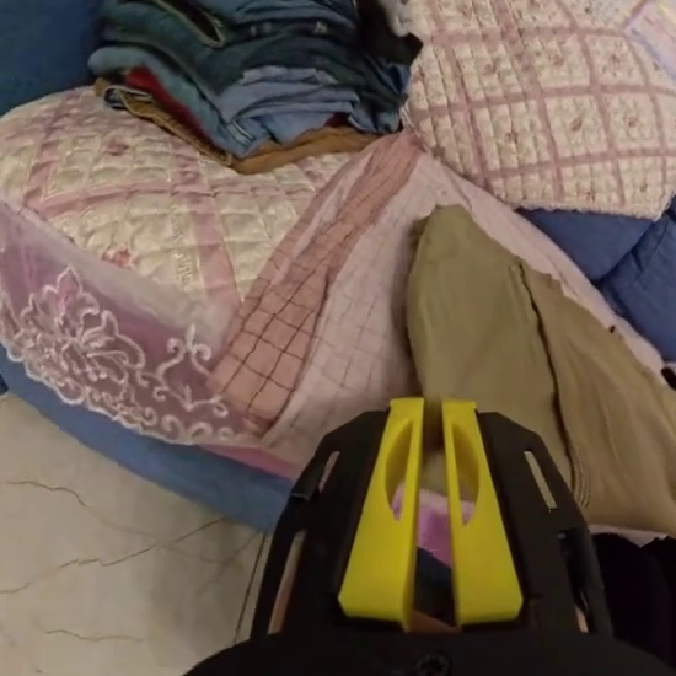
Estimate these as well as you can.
<question>How far from the point at column 295, row 433 is the point at column 311, row 219, in centimeters? Number only.</question>
<answer>35.5</answer>
<question>Give me the range from the camera to the point at column 535, row 389. Use centimeters. Number only.</question>
<answer>47.3</answer>
<question>Is the point at column 295, row 433 less than 22 centimetres away from where the picture was taken?</question>
<answer>No.</answer>
<question>What's the depth of the point at column 311, row 219 in this frame, in centimeters? Number only.</question>
<answer>56.0</answer>
